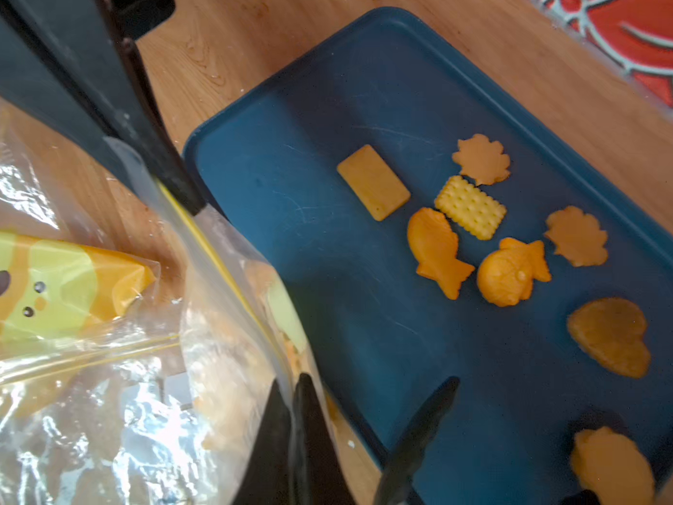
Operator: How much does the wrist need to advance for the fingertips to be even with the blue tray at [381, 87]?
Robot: approximately 10.3 inches
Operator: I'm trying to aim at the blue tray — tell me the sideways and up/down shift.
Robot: 3.2 inches right, 1.8 inches up
